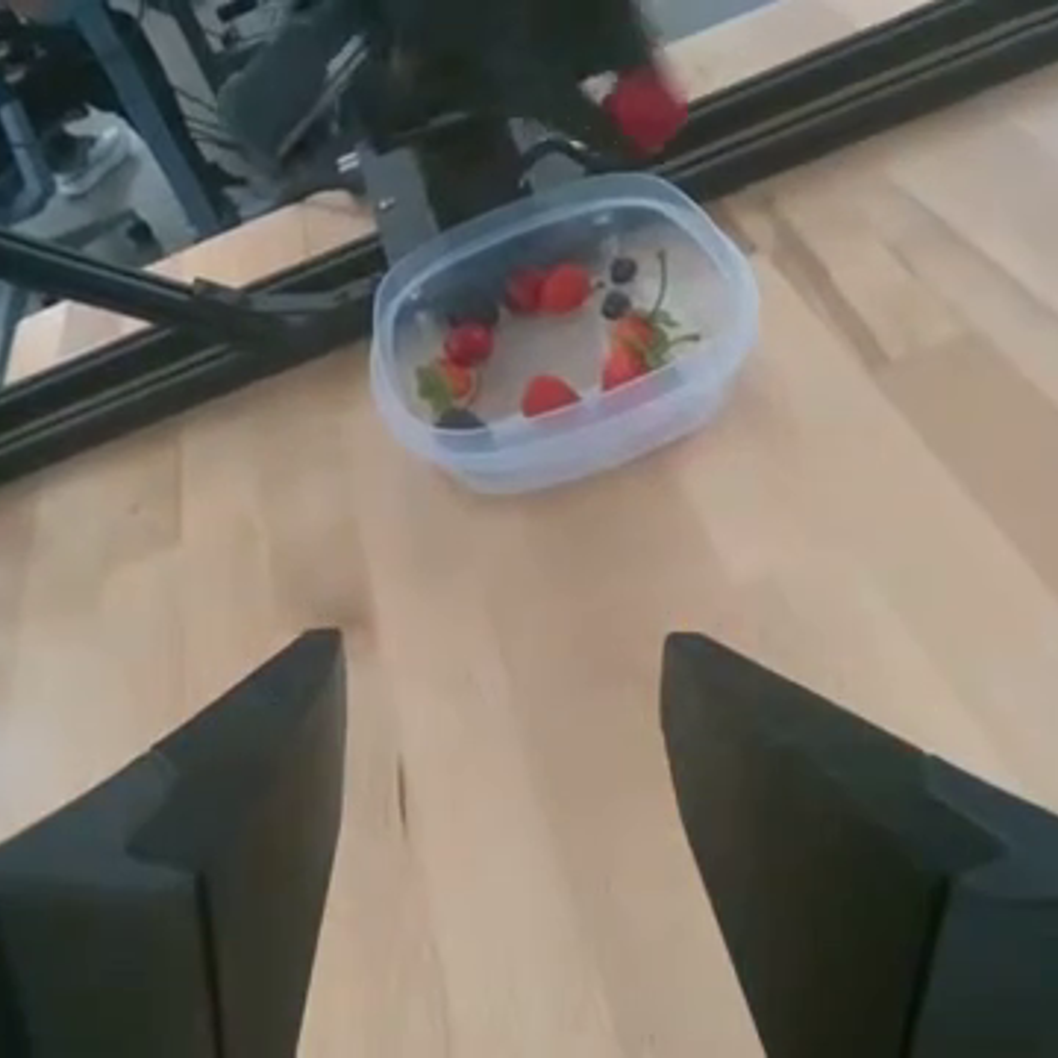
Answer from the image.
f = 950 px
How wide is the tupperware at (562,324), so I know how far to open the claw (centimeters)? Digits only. 18.0
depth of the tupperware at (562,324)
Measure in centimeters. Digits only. 50.5
